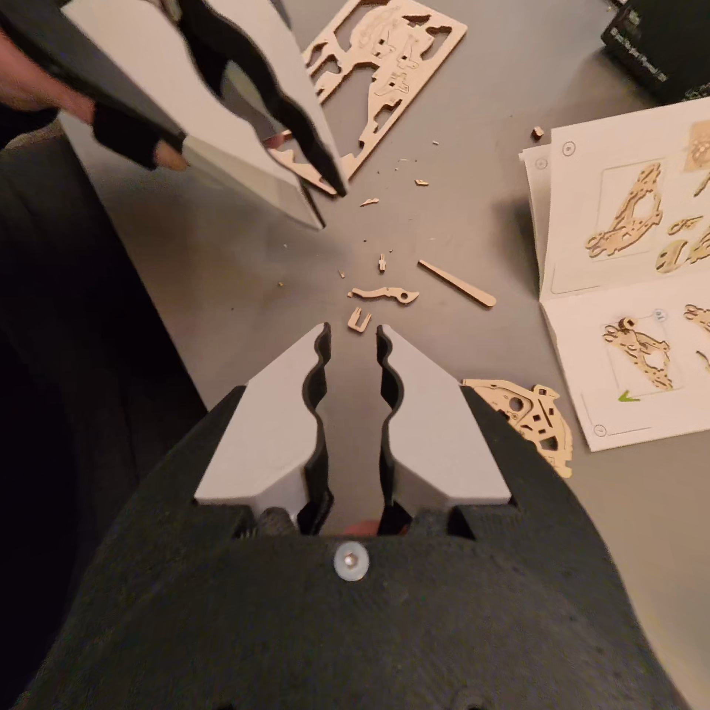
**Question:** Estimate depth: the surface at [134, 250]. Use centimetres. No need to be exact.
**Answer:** 20 cm

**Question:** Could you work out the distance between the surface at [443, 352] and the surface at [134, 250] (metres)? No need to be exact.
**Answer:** 0.22 m

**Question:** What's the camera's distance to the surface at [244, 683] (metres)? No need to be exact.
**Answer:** 0.04 m

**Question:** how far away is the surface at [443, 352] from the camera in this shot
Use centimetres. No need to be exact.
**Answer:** 18 cm

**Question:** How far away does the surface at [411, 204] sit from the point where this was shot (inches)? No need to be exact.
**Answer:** 8 in

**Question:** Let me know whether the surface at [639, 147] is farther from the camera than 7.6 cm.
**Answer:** Yes

